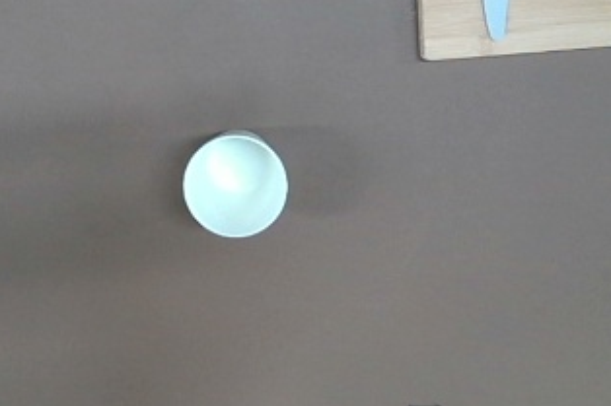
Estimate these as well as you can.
width of the white cup at (236,183) in scene: 0.079 metres
lens-to-white cup at (236,183) distance: 0.581 metres
